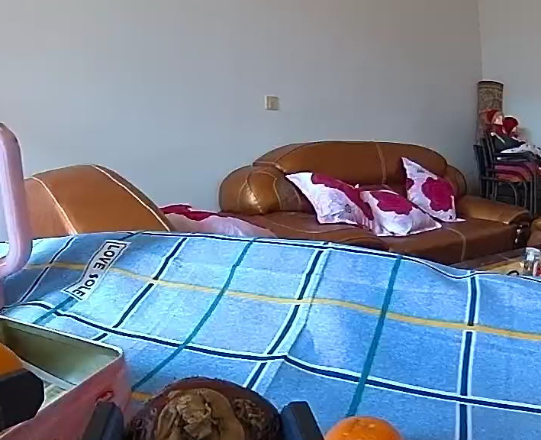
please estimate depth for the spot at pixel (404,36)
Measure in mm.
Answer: 3508 millimeters
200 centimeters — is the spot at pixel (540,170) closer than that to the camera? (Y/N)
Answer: N
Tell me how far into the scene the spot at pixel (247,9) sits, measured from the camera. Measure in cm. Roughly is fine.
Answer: 273 centimeters
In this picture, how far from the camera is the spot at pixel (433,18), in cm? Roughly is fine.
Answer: 370 centimeters
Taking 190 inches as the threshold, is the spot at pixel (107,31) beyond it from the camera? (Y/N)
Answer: N
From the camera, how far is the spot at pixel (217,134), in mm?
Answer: 2724 millimeters
